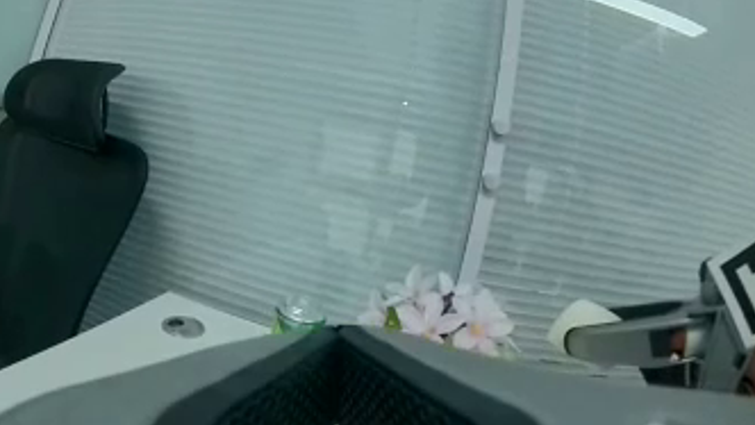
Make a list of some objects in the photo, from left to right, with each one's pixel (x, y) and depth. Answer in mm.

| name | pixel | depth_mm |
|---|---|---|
| pink flower | [410, 292] | 388 |
| pink flower | [426, 319] | 324 |
| pink flower | [487, 326] | 317 |

